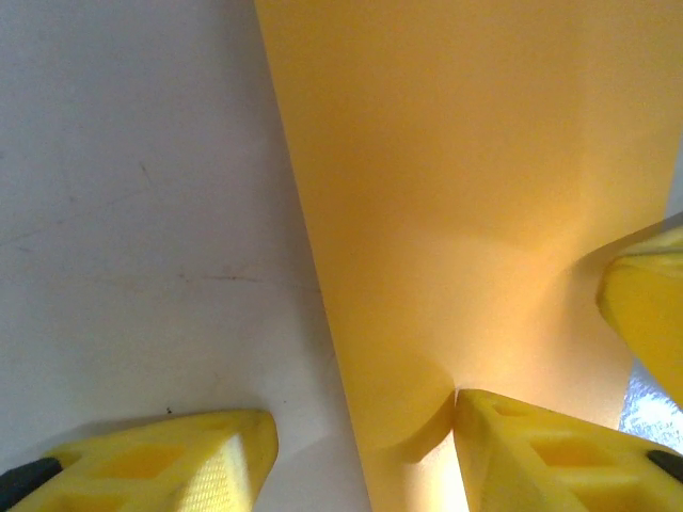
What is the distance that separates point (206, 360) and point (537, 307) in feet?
0.25

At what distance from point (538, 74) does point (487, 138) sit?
14 mm

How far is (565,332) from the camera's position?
10.9 cm

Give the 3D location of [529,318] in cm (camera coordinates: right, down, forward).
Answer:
(4.6, 1.5, 10.2)

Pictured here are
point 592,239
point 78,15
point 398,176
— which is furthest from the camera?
point 592,239

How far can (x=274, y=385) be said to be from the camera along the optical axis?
0.09 meters

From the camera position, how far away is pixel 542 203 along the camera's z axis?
8.9cm

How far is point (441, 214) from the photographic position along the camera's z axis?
81 mm

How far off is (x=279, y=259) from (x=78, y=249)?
31mm

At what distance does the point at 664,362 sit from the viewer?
0.08 metres

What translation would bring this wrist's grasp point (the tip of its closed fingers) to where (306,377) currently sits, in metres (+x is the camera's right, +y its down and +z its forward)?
(-0.009, -0.010, -0.006)

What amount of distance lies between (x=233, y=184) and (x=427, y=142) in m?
0.03

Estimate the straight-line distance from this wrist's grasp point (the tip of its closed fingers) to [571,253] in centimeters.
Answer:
6.3

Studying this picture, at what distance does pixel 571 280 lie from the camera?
0.10 meters

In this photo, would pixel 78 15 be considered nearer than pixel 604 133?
Yes

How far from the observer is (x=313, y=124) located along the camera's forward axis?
0.07 m

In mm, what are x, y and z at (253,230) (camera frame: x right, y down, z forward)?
(-15, -4, 70)

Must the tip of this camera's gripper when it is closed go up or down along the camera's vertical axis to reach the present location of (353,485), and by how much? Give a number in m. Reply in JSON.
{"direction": "down", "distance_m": 0.025}

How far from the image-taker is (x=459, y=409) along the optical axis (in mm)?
91

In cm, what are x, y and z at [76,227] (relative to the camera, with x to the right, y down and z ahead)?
(-3.9, -0.4, 6.1)

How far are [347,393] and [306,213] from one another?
4.3 cm

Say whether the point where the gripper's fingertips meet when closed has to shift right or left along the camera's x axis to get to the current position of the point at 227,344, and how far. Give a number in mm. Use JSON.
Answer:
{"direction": "left", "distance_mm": 23}

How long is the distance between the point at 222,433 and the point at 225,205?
40 mm

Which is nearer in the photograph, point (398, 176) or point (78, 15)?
point (78, 15)

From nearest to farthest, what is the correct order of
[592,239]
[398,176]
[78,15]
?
[78,15], [398,176], [592,239]

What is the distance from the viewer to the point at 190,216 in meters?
0.07
